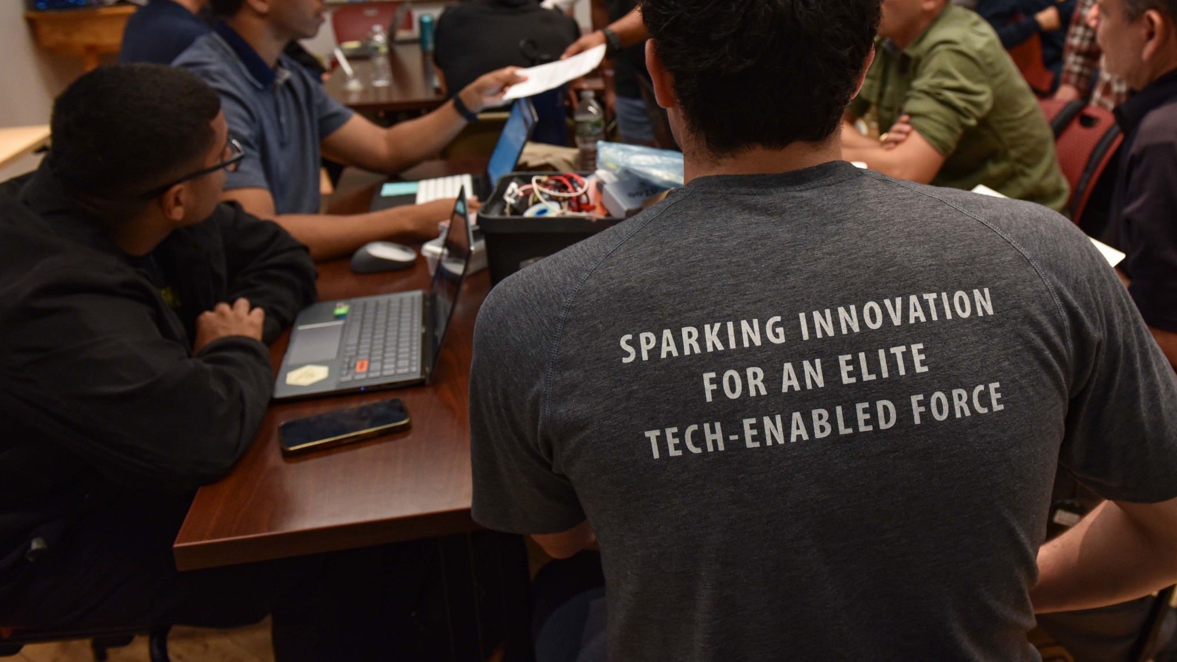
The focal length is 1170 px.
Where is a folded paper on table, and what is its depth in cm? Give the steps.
Location: (1096, 243)
Endpoints: (977, 185), (1121, 259)
Size in pixels = √((1121 - 977)² + (259 - 185)²) = 162 px
Real size ≈ 19.7 cm
Distance = focal length · real size / size in pixels = 1170 · 19.7 / 162 = 142.3 cm
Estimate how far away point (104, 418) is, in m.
1.24
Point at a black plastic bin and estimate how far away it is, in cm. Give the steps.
Location: (529, 230)
Endpoints: (484, 233), (620, 222)
Size in pixels = √((620 - 484)² + (233 - 222)²) = 136 px
Real size ≈ 17.9 cm
Distance = focal length · real size / size in pixels = 1170 · 17.9 / 136 = 154.0 cm
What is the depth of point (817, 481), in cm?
84.9
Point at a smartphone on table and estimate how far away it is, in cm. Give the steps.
Location: (344, 425)
Endpoints: (280, 440), (407, 413)
Size in pixels = √((407 - 280)² + (440 - 413)²) = 130 px
Real size ≈ 14.5 cm
Distance = focal length · real size / size in pixels = 1170 · 14.5 / 130 = 130.5 cm
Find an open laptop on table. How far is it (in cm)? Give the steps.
Location: (377, 332)
Endpoints: (276, 399), (469, 258)
Size in pixels = √((469 - 276)² + (399 - 258)²) = 239 px
Real size ≈ 30.6 cm
Distance = focal length · real size / size in pixels = 1170 · 30.6 / 239 = 149.8 cm
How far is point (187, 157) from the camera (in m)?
1.42
